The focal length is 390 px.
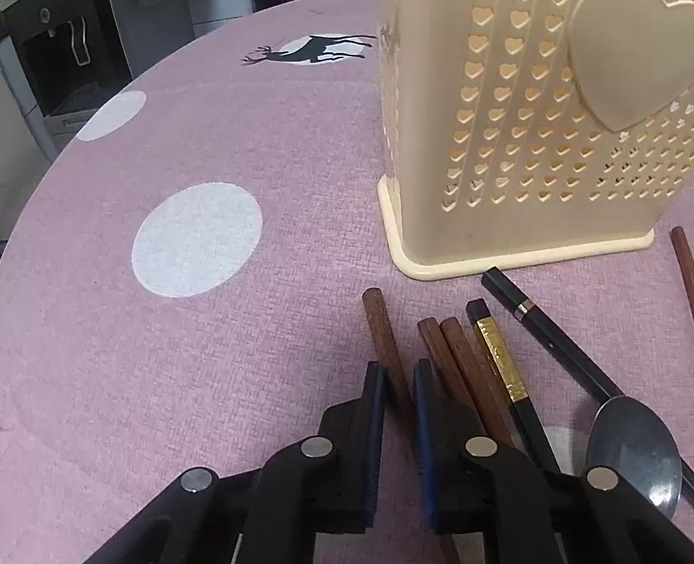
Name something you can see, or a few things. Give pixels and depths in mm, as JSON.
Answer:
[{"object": "tabletop", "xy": [194, 356], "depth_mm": 142}, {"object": "steel spoon", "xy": [634, 448], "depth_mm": 87}, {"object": "outermost brown chopstick", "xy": [383, 333], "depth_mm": 136}, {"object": "gold-banded black chopstick", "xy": [497, 362], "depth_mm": 124}, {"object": "cream utensil holder", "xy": [564, 88], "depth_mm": 81}]

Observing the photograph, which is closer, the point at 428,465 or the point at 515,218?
the point at 428,465

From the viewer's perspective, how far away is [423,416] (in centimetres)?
9.1

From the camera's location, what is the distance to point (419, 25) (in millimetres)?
71

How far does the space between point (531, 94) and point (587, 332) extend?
0.311 ft

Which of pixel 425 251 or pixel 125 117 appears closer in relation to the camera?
pixel 425 251

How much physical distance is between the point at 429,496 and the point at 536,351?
8.4 cm

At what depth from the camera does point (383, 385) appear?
113mm

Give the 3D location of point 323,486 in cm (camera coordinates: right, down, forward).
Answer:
(-0.6, 4.0, 7.0)

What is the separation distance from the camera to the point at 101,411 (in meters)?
0.131

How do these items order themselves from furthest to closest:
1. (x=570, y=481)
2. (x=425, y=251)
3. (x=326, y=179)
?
1. (x=326, y=179)
2. (x=425, y=251)
3. (x=570, y=481)

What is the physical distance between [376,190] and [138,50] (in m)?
0.723

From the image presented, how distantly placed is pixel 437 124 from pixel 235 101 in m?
0.199

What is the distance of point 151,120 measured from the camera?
0.245 meters

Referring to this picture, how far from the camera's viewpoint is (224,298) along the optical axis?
6.12 inches

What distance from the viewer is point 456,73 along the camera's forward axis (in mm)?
79

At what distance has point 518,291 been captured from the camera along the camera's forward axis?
0.137 metres

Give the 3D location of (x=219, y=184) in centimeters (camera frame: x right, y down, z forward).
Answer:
(-6.9, -5.1, 19.5)
